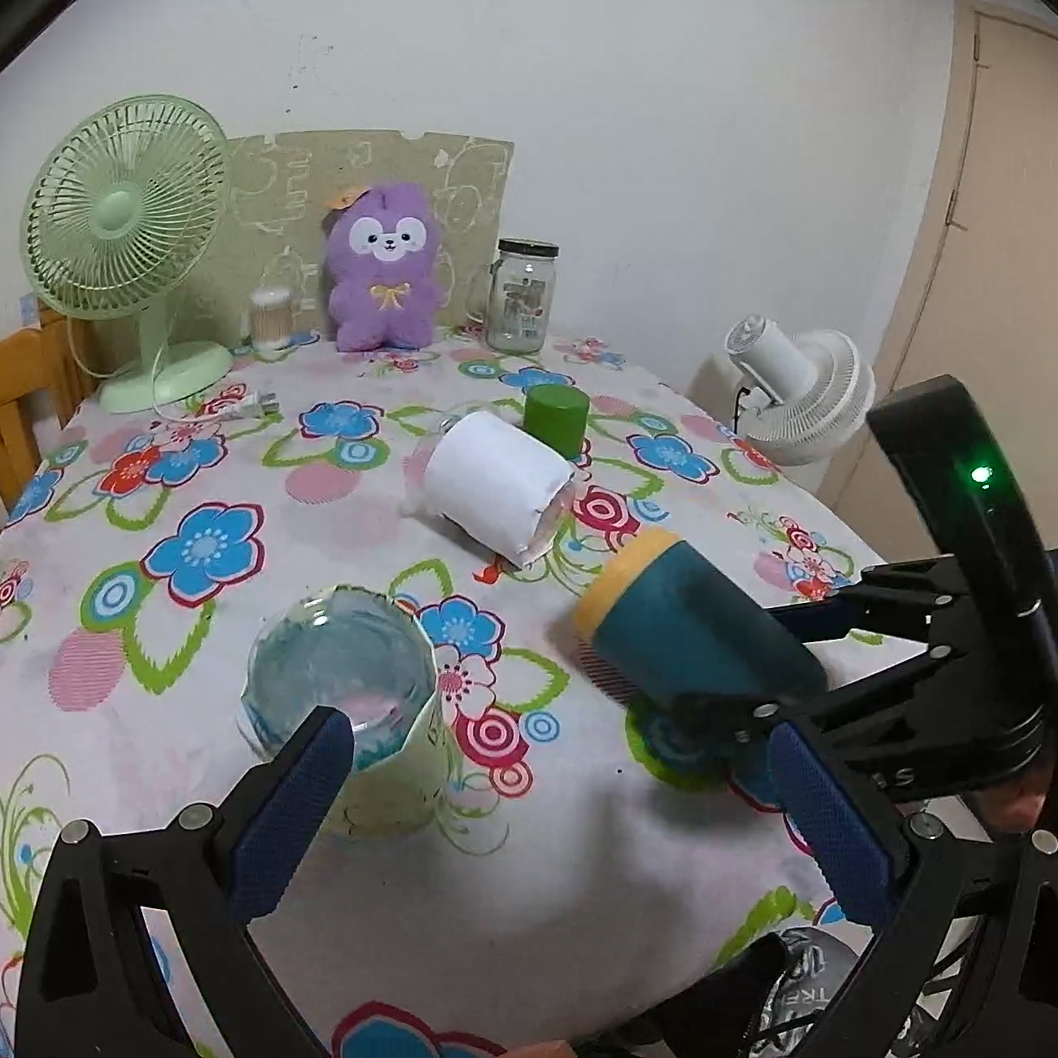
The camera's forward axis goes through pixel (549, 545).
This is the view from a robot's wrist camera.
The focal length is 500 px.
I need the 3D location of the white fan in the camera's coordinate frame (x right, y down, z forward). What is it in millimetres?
435, -308, 758

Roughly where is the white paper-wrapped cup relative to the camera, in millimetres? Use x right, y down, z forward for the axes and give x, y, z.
-28, -40, 250

